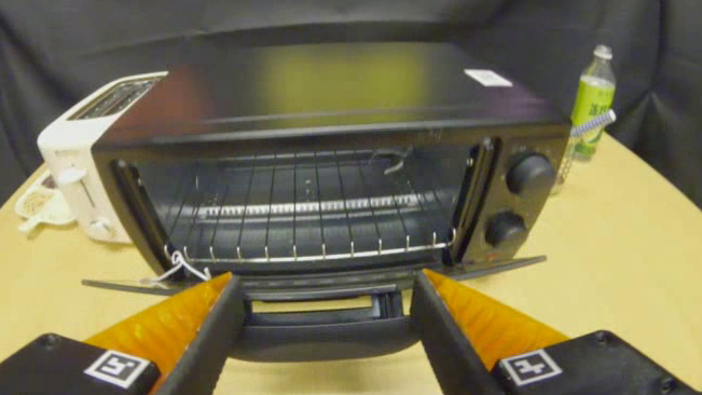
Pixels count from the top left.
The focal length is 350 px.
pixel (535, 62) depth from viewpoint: 0.674m
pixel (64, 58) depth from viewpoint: 0.494m
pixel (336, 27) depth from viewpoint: 0.604m
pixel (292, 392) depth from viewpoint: 0.243m
